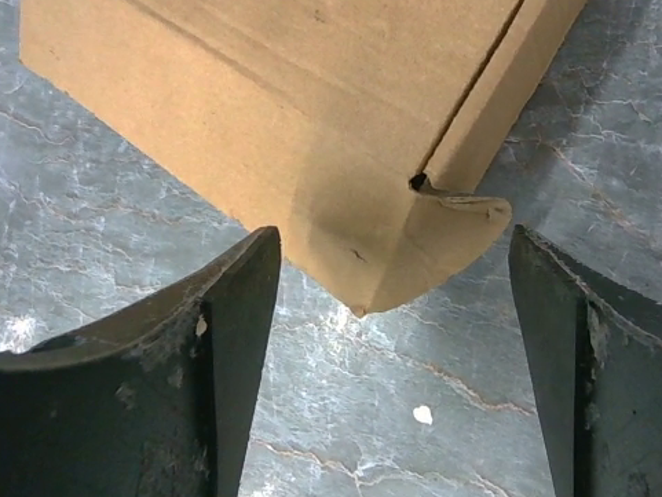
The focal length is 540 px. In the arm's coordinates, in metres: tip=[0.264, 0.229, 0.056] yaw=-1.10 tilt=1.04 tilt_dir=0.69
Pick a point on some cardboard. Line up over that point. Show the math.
Cardboard: pixel (322, 29)
Going straight down, the gripper lands at: (392, 241)
Gap right in the picture: about -0.016 m
Gap up in the picture: about 0.059 m
Picture right, in the arm's axes = (cos(yaw), sin(yaw)) = (cos(-1.10), sin(-1.10)) = (0.454, -0.891)
Picture up, in the arm's axes = (-sin(yaw), cos(yaw)) = (0.891, 0.454)
Move = gap right * picture right + gap up * picture up = -0.016 * (0.454, -0.891) + 0.059 * (0.891, 0.454) = (0.045, 0.041) m
Goal = tip + move = (0.264, 0.229) + (0.045, 0.041) = (0.309, 0.270) m
Distance to move = sqrt(0.045^2 + 0.041^2) = 0.061 m
Lined up before the move (within 0.02 m)? 0.061 >= 0.02, so no
